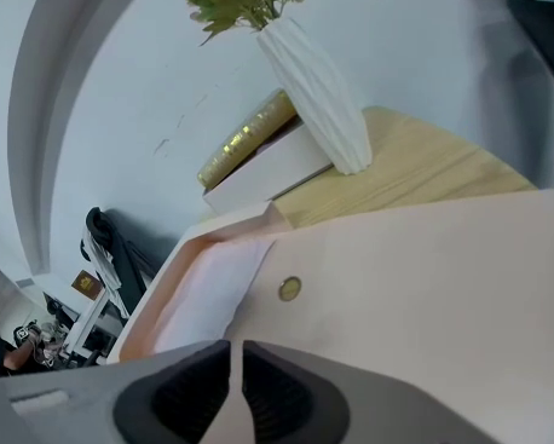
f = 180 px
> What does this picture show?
A tilted view past a gripper's black fingertips shows a pale open box with white paper inside, next to a wooden table holding a white vase of leaves and a gold item on a white box.
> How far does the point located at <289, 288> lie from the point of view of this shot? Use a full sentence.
The distance between the lens and the point located at <289, 288> is 18.8 cm.
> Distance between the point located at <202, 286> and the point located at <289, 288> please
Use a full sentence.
The direct distance between the point located at <202, 286> and the point located at <289, 288> works out to 15.2 cm.
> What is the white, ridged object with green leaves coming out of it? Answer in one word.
Vase
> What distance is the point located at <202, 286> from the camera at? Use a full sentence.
The range from the camera to the point located at <202, 286> is 25.9 cm.
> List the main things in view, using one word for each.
Vase, leaves, table, box, paper, wall, gripper
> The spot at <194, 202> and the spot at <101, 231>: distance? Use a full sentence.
In the real scene, the spot at <194, 202> and the spot at <101, 231> are separated by 41.8 cm, point to point.
